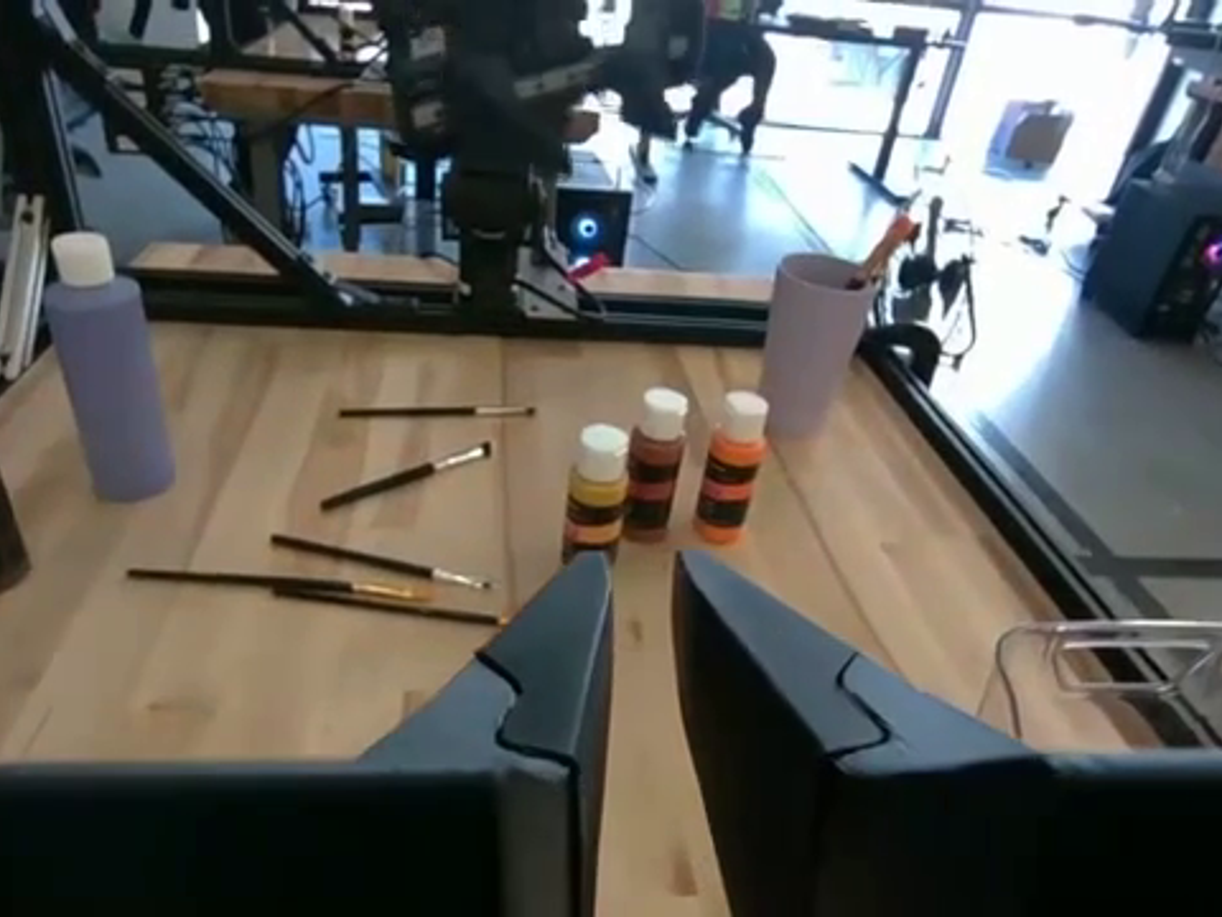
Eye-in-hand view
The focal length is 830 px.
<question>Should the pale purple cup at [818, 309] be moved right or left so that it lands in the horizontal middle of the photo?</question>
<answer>Left.</answer>
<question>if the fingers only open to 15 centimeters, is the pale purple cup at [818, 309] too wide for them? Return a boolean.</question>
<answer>False</answer>
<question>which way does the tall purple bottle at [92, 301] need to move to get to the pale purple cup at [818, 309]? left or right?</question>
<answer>Right.</answer>
